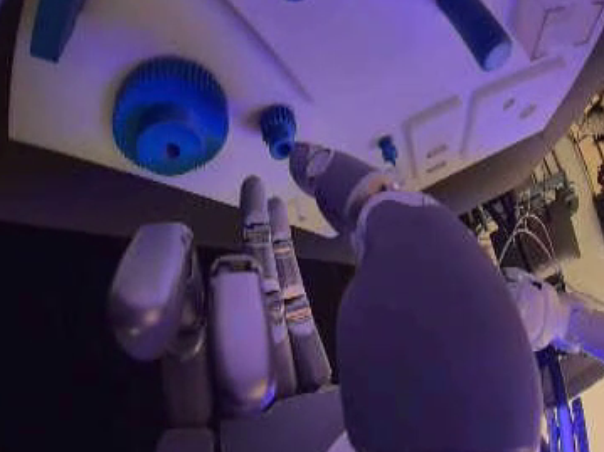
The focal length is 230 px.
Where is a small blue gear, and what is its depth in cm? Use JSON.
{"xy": [278, 126], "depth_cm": 12.3}
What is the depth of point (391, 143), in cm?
19.0
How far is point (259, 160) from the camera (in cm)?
16.7
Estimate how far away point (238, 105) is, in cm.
11.5
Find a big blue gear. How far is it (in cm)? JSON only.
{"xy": [170, 115], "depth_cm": 7.8}
